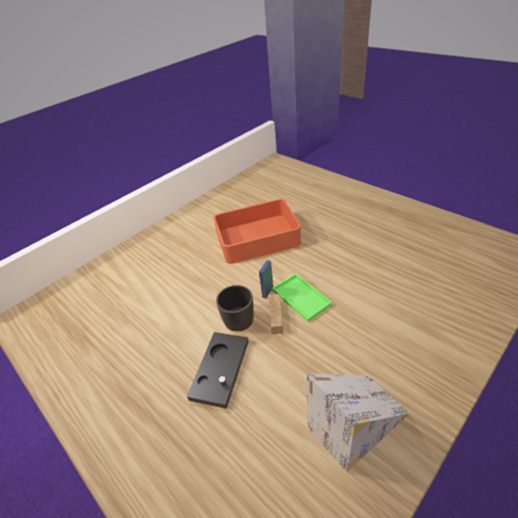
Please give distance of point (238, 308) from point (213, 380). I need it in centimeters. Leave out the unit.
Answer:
17.9
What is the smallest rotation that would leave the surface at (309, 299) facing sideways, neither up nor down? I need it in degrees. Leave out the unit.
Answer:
90
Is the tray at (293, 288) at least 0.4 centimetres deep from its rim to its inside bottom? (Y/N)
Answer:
Y
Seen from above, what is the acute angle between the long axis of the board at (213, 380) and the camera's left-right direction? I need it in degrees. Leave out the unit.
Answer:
75
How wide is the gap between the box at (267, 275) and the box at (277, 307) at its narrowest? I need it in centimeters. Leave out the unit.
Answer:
1.2
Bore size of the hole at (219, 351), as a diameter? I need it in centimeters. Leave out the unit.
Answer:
3.6
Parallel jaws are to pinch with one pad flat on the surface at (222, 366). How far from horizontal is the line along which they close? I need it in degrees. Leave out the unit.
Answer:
90
